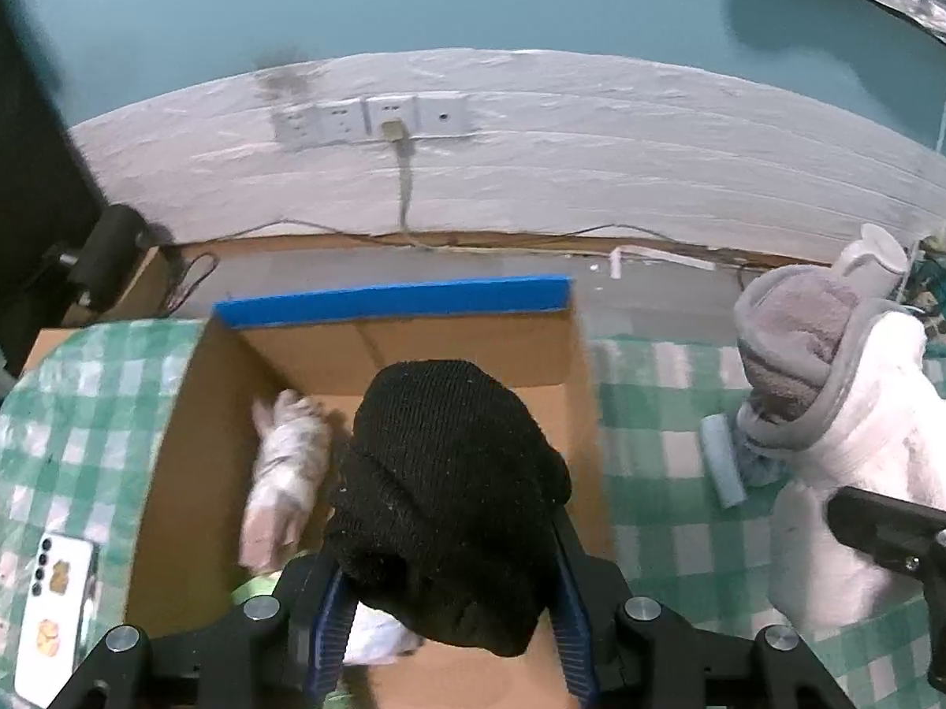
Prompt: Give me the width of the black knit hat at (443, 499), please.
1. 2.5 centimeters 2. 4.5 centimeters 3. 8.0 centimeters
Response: 2

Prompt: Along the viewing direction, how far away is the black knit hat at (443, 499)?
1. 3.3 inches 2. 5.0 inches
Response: 1

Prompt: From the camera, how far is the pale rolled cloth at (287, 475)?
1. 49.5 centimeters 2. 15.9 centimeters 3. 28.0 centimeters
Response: 3

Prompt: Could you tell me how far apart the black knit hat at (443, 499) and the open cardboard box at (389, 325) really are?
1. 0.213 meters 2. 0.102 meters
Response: 1

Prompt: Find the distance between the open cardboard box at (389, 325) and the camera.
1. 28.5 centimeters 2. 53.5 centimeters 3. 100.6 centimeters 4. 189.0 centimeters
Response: 1

